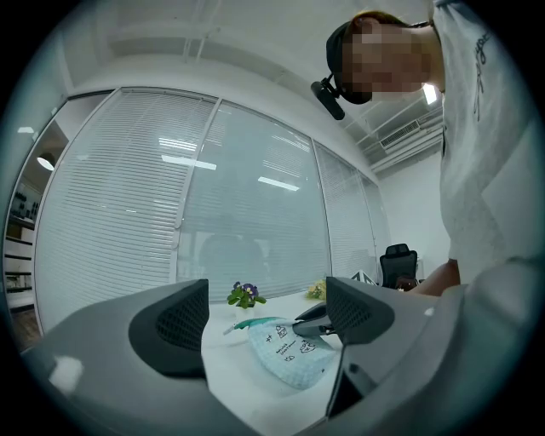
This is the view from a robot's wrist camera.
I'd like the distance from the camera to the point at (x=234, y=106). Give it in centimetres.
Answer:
94.3 centimetres
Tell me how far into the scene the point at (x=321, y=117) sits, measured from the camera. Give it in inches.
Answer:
71.8 inches
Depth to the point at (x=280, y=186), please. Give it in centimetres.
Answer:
93.2 centimetres
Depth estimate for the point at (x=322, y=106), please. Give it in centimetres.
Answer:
188.4 centimetres
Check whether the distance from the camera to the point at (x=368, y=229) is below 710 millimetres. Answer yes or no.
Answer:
no
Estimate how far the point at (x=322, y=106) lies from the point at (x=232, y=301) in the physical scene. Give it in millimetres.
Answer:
2973 millimetres
